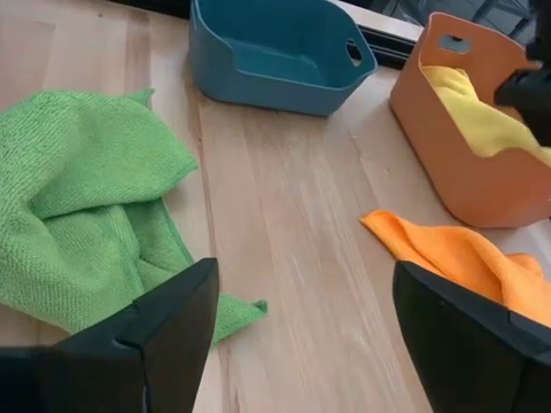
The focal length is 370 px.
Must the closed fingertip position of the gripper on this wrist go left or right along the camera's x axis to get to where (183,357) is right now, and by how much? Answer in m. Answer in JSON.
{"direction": "left", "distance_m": 0.029}

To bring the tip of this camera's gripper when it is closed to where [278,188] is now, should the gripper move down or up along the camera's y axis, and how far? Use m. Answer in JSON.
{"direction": "up", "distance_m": 0.036}

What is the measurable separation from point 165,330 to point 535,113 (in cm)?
41.5

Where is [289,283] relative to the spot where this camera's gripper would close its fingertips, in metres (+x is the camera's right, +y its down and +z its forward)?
(0.002, 0.044, 0.195)

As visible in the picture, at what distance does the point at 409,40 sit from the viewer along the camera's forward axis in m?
0.641

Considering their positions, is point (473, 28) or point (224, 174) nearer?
point (224, 174)

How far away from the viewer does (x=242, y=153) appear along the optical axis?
36.8cm

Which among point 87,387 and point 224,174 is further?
point 224,174

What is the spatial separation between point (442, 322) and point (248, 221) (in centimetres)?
25.1

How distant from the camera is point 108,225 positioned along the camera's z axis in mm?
242

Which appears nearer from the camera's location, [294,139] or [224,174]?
[224,174]

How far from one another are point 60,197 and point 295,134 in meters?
0.254

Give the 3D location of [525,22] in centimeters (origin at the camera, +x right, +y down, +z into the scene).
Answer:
(218.5, -161.3, 324.5)

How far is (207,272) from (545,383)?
6.9 centimetres

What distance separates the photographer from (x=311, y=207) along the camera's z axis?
1.184ft

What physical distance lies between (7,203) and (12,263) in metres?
0.030

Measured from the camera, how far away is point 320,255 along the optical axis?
33.2 cm

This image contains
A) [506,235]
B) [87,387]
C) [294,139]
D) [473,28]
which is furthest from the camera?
[473,28]

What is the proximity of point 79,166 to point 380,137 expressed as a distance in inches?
13.99

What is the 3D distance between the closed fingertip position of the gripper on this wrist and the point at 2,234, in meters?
0.161

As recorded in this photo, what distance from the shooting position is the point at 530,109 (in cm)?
32.6

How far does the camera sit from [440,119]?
0.429 meters

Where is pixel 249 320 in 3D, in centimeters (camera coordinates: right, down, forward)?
(-1.7, 7.6, 24.6)

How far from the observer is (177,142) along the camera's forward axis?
303 mm

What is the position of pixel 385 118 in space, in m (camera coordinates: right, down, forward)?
(0.148, -0.118, 0.503)

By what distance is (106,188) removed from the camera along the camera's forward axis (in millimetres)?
251

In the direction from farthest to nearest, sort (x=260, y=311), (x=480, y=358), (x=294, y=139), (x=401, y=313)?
(x=294, y=139), (x=260, y=311), (x=401, y=313), (x=480, y=358)
